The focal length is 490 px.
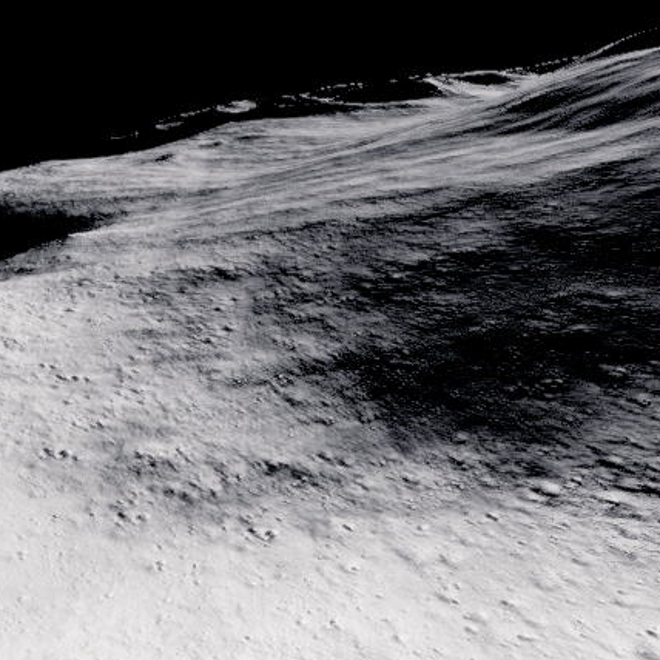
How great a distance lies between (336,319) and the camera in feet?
174

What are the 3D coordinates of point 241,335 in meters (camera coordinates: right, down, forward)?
(-9.00, 0.73, 52.58)

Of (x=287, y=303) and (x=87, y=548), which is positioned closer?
(x=87, y=548)

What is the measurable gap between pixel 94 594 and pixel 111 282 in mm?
53189

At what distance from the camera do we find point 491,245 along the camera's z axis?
60.5 metres

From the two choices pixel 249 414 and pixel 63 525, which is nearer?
pixel 63 525

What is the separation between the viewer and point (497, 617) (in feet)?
64.3

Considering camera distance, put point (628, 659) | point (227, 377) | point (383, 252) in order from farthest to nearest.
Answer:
point (383, 252)
point (227, 377)
point (628, 659)

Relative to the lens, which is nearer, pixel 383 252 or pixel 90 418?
pixel 90 418

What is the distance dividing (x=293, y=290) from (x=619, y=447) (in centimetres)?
4085

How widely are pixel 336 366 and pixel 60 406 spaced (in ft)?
73.9

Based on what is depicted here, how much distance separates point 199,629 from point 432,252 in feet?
170

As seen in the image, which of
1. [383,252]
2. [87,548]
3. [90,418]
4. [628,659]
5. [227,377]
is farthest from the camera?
[383,252]

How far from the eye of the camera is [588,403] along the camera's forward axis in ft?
110

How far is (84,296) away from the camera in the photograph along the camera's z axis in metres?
65.2

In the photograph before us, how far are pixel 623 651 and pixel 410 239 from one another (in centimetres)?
5764

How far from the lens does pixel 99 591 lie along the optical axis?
2432 cm

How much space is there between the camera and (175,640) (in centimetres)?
2081

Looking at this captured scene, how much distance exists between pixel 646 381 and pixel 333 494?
2357 cm

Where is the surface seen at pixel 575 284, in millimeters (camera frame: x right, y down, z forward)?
(24538, -4447, 47375)

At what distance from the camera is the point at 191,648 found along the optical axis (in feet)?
66.4

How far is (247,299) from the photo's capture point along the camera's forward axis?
6049cm

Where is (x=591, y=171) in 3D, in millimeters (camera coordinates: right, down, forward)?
(40111, -23983, 73768)
